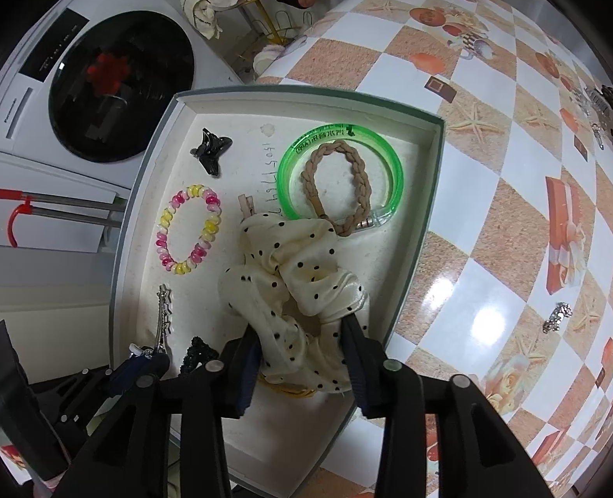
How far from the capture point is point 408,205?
0.137 meters

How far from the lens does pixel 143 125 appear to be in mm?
559

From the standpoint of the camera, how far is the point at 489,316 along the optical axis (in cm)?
12.2

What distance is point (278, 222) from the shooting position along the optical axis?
0.115m

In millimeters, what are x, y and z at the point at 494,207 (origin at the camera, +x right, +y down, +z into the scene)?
(130, -30, 127)

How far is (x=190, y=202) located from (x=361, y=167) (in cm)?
13.3

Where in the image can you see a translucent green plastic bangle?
[343, 174]

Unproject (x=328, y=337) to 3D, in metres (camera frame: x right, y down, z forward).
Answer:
(0.010, 0.041, 0.106)

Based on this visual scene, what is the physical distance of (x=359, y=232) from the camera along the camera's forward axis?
14.4 cm

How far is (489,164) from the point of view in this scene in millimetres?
128

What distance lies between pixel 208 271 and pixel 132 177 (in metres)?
0.757

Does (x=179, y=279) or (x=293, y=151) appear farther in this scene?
(x=179, y=279)

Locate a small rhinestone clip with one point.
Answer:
(557, 316)

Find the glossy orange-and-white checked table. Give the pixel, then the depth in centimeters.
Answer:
(503, 228), 12.4 centimeters

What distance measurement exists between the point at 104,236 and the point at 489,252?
3.360 ft

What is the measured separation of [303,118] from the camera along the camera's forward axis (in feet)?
0.520

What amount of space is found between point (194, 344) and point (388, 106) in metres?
0.214

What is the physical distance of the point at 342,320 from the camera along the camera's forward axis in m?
0.107

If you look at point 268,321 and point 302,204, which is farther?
point 302,204

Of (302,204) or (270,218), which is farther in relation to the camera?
(302,204)
